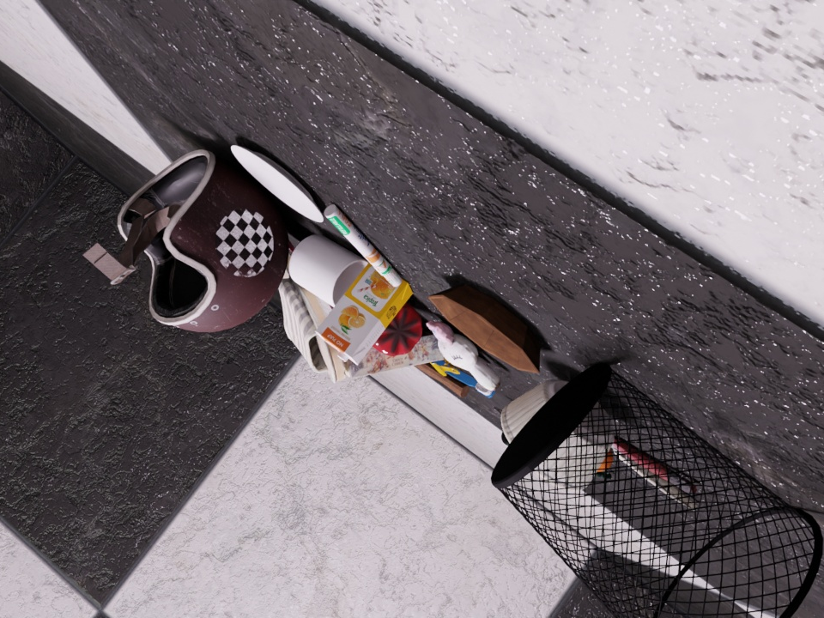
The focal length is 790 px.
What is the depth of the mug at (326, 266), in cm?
105.4
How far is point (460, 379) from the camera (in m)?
1.292
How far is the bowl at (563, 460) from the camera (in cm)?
81.0
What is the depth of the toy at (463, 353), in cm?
103.3
